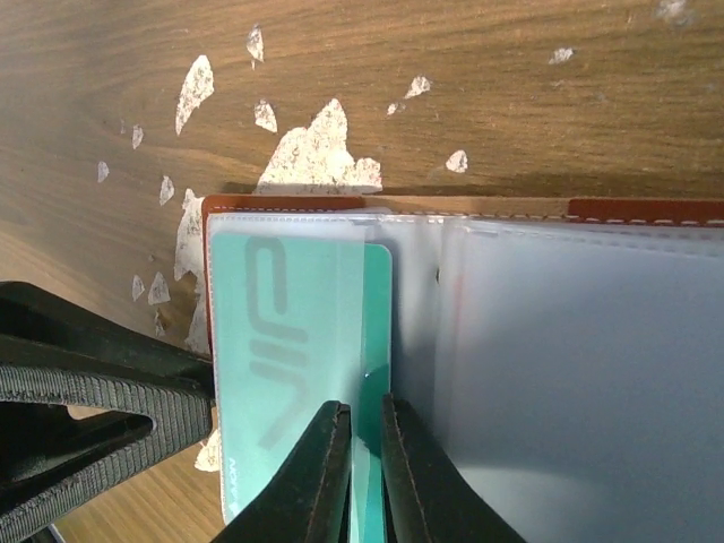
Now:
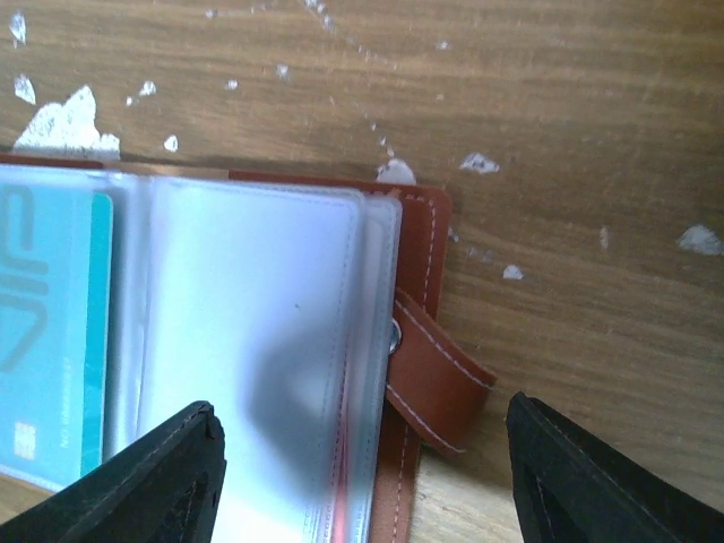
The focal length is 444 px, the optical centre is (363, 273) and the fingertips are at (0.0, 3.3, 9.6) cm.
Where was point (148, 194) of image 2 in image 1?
[431, 240]
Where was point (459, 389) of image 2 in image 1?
out of view
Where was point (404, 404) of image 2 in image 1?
out of view
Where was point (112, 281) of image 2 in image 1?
[393, 355]
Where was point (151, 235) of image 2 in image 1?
[440, 296]
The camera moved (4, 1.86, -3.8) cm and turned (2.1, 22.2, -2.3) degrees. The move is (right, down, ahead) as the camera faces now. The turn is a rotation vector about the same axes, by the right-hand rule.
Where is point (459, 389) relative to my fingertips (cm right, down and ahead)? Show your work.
In image 1: out of view, so can't triangulate
Depth ≈ 9.8 cm
Right of the camera = (x - centre x) · depth / focal length = (459 - 363) · 9.8 / 444 = 2.1 cm
Down from the camera = (y - centre y) · depth / focal length = (389 - 273) · 9.8 / 444 = 2.6 cm
From the fingertips = (right, down, depth) - fingertips = (2.1, 2.6, 9.8) - (0.0, 3.3, 9.6) = (2.1, -0.7, 0.2) cm
Would closing now pinch that exact spot? maybe
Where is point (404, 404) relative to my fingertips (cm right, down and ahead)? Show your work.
In image 1: out of view, so can't triangulate
Depth ≈ 10.2 cm
Right of the camera = (x - centre x) · depth / focal length = (404 - 363) · 10.2 / 444 = 0.9 cm
Down from the camera = (y - centre y) · depth / focal length = (404 - 273) · 10.2 / 444 = 3.0 cm
From the fingertips = (right, down, depth) - fingertips = (0.9, 3.0, 10.2) - (0.0, 3.3, 9.6) = (0.9, -0.3, 0.6) cm
Would closing now pinch that exact spot? maybe
